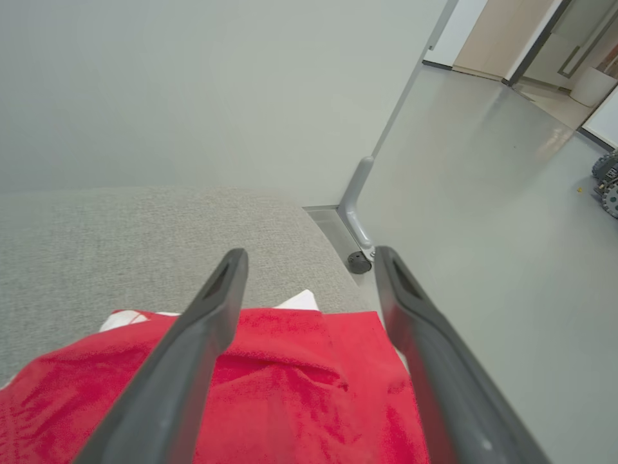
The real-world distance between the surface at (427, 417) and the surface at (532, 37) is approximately 456.2 centimetres.
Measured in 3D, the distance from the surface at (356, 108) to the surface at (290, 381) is 62.1 centimetres.
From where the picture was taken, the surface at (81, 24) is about 39.8 centimetres away.
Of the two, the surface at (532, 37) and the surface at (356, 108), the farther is the surface at (532, 37).
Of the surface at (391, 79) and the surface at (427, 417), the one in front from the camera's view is the surface at (427, 417).
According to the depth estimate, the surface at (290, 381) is 19.3 centimetres from the camera.
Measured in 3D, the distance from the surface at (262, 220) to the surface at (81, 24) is 36.9 centimetres.
